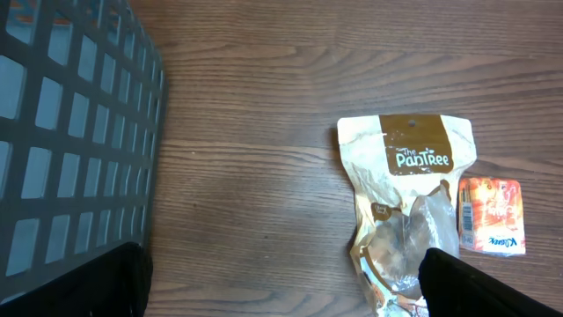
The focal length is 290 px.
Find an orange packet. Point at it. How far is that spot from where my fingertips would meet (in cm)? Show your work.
Where the fingertips would meet: pixel (279, 260), depth ≈ 9.5 cm
Orange packet: pixel (491, 210), depth ≈ 29.0 cm
Forward = object depth - fingertip depth = 29.0 - 9.5 = 19.5 cm
Right of the fingertips ≈ 21.5 cm
Down from the fingertips ≈ 1.9 cm
Straight-line distance = √(forward² + right² + down²) = √(19.5² + 21.5² + 1.9²) = 29.1 cm
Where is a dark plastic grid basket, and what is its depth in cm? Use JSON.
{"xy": [84, 84], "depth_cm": 17.6}
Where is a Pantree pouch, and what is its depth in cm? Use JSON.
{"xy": [407, 152], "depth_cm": 28.1}
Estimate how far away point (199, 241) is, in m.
0.322
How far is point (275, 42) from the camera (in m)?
0.348
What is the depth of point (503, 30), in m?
0.343
